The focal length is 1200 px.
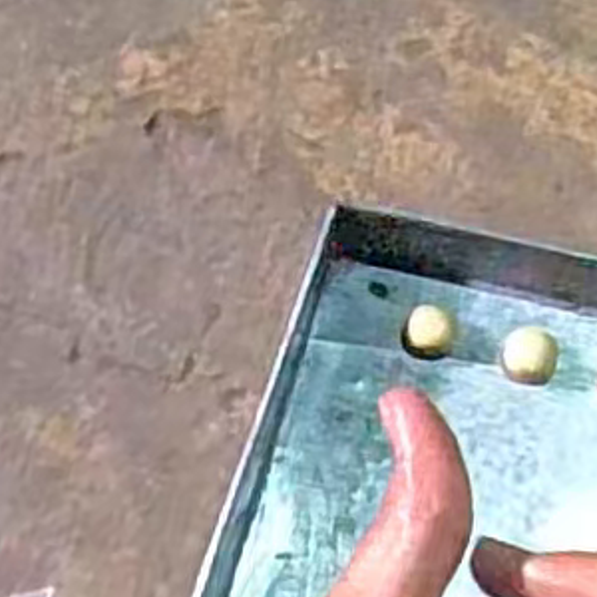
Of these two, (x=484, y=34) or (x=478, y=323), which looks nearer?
(x=478, y=323)

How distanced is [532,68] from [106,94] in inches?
10.81

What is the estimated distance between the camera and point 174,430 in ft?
2.203

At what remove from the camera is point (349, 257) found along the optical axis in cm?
69.5

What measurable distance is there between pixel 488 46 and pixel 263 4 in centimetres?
15.2

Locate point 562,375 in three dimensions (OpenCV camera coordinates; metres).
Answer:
(0.149, 0.043, 0.672)

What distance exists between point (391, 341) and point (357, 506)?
9.6 cm

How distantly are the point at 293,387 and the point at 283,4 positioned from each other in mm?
273

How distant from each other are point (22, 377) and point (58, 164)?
0.460 feet

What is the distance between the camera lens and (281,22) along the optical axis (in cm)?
78.4

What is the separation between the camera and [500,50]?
2.527ft

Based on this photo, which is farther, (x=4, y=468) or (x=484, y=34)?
(x=484, y=34)

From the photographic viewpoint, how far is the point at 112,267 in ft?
2.345

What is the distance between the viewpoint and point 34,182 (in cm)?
73.9

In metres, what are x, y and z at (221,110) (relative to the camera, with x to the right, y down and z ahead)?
(-0.048, -0.120, 0.758)

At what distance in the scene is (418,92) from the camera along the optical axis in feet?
2.498

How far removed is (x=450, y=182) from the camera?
2.391 feet

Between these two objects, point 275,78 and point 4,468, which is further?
point 275,78

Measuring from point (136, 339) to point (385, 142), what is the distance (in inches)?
7.74

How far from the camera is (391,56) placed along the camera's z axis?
774 millimetres

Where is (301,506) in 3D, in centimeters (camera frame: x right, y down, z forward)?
(0.2, 11.0, 64.6)
